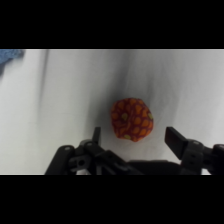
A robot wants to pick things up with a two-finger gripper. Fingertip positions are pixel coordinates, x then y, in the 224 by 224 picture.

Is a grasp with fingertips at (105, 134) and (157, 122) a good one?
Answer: Yes

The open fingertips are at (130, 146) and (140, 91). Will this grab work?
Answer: Yes

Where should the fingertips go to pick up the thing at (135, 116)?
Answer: [[115, 143], [142, 93]]

